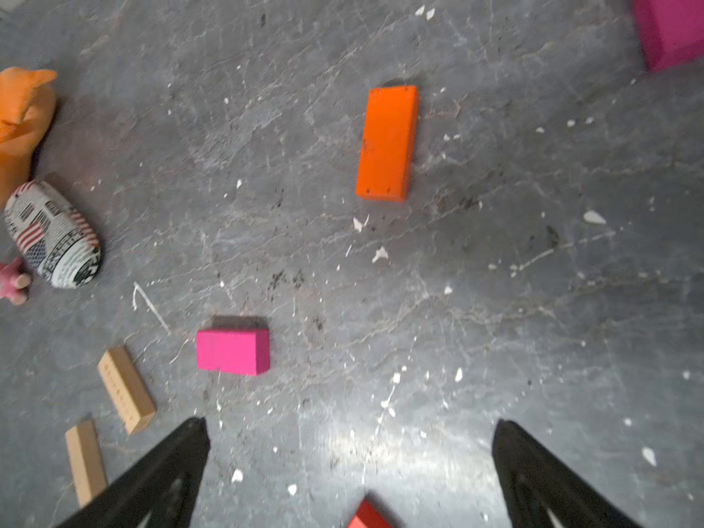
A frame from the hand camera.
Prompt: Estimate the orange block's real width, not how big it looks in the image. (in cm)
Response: Something like 3.1 centimeters.

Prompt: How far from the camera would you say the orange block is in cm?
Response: Estimated at 17.6 centimeters.

